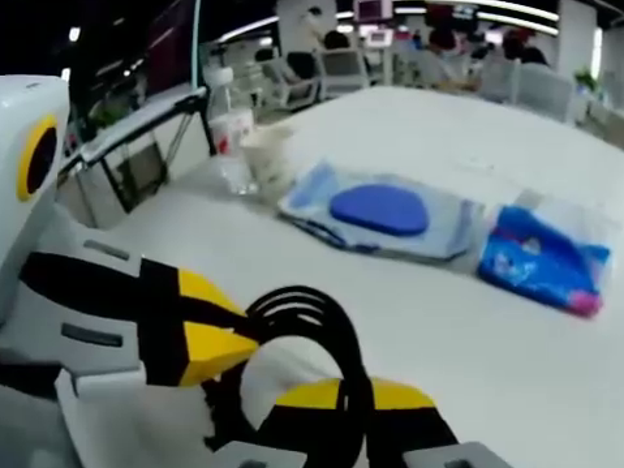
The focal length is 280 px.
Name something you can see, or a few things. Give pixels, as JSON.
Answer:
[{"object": "cable", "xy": [313, 299]}]

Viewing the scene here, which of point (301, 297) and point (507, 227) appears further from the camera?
point (507, 227)

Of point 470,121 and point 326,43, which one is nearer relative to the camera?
point 470,121

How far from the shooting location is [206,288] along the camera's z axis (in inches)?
5.48

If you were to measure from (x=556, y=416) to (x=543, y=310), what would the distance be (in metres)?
0.10

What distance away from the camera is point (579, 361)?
119 mm

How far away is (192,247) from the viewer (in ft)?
1.03

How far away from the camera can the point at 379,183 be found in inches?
12.82

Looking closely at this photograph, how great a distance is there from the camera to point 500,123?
0.53 meters

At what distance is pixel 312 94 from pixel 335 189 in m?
2.59

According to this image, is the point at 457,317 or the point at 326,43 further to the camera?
the point at 326,43

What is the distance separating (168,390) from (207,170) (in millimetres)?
418

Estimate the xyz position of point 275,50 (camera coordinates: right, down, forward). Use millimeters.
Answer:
(-443, -1898, 2394)

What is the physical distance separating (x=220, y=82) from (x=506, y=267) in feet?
1.23

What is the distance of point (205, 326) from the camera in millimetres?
114

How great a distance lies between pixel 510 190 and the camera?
0.30m

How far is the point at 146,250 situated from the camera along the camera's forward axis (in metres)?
0.33

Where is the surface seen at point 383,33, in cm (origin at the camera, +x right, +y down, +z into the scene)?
(73.3, -241.4, 257.6)
